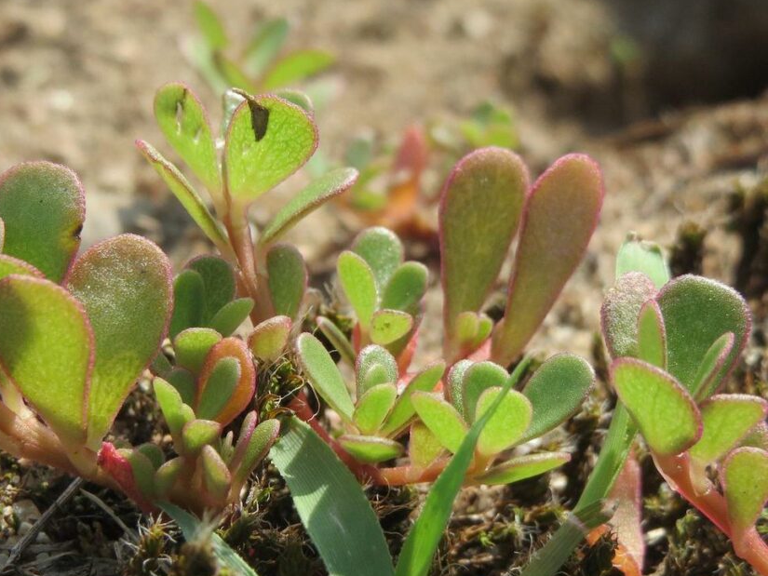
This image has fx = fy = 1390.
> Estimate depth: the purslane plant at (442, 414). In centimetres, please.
11.1
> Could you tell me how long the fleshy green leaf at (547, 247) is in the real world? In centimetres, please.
2.1
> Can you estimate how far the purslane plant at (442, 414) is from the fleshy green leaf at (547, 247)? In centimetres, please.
2.6
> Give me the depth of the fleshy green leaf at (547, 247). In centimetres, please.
12.9
